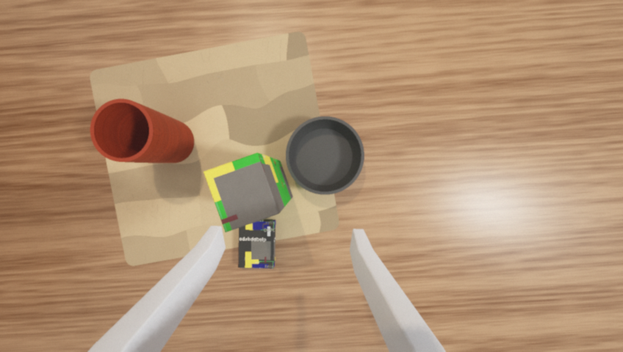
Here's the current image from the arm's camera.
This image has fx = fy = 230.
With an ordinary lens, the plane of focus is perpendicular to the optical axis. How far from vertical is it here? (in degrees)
89°

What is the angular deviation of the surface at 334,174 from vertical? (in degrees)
90°

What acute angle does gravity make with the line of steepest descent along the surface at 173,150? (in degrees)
2°

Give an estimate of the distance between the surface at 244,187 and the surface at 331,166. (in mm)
143 mm

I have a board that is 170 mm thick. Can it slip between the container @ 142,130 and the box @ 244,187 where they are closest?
no

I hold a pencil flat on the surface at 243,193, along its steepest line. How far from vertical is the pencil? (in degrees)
90°

